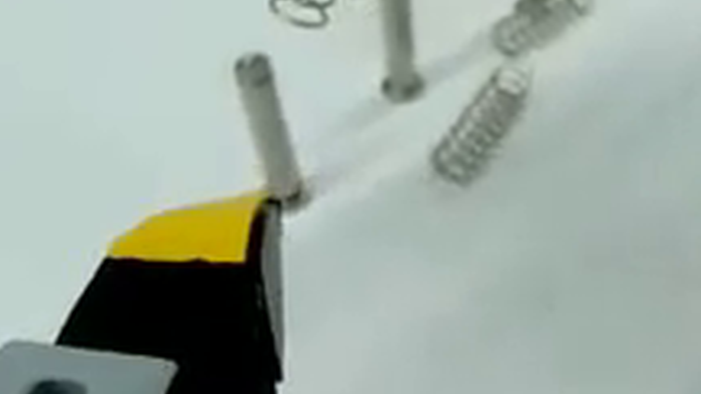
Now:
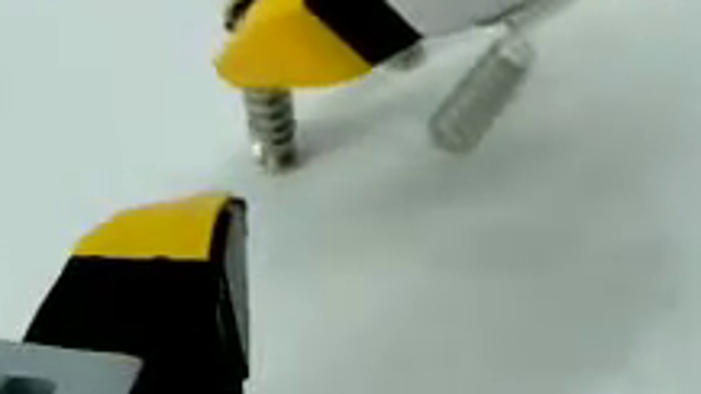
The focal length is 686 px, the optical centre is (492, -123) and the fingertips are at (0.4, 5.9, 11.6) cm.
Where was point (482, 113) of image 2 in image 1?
[484, 142]
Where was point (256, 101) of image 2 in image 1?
[262, 137]
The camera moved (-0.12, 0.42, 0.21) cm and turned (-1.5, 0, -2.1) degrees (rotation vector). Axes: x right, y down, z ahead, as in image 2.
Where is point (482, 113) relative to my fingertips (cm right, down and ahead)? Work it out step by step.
In image 1: (484, 142)
Lens distortion: too large to triangulate
Depth ≈ 22.3 cm
Right of the camera ≈ -0.3 cm
Down from the camera ≈ 8.0 cm
Offset = (right, down, depth) - fingertips = (-0.3, 8.0, 22.3) - (0.4, 5.9, 11.6) = (-0.7, 2.1, 10.7) cm
Between the fingers? no
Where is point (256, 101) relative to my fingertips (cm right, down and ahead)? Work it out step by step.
In image 1: (262, 137)
Lens distortion: too large to triangulate
Depth ≈ 18.7 cm
Right of the camera ≈ -7.0 cm
Down from the camera ≈ 6.7 cm
Offset = (right, down, depth) - fingertips = (-7.0, 6.7, 18.7) - (0.4, 5.9, 11.6) = (-7.4, 0.8, 7.1) cm
Between the fingers? no
